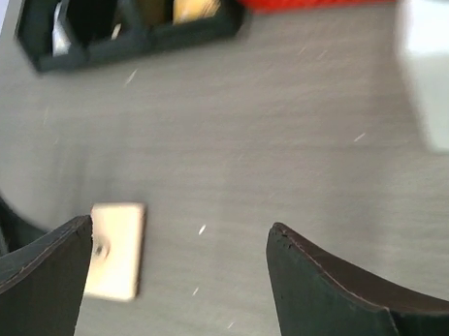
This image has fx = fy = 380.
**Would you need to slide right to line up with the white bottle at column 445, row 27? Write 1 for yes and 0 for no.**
1

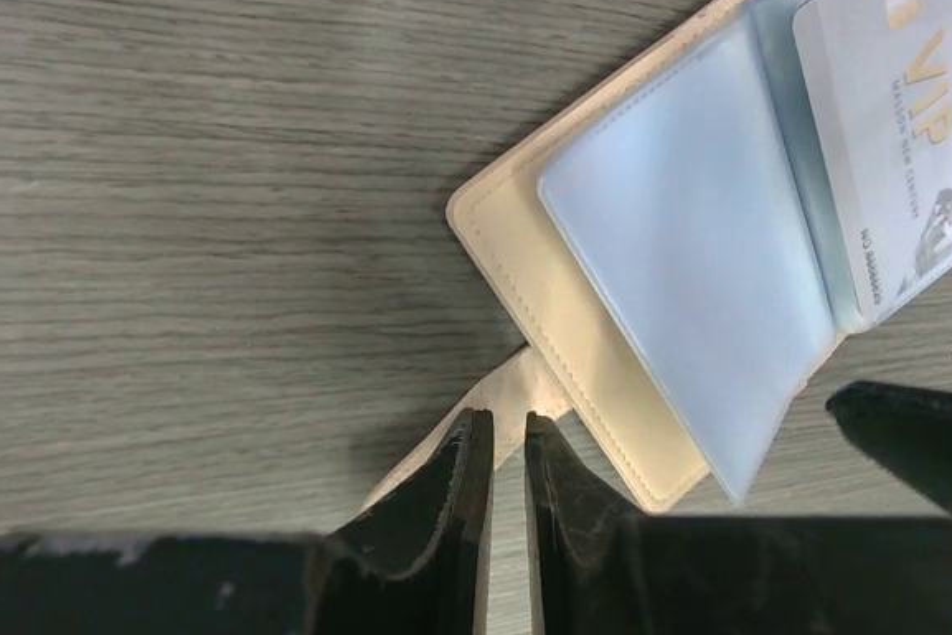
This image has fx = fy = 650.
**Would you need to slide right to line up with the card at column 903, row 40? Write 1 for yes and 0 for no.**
1

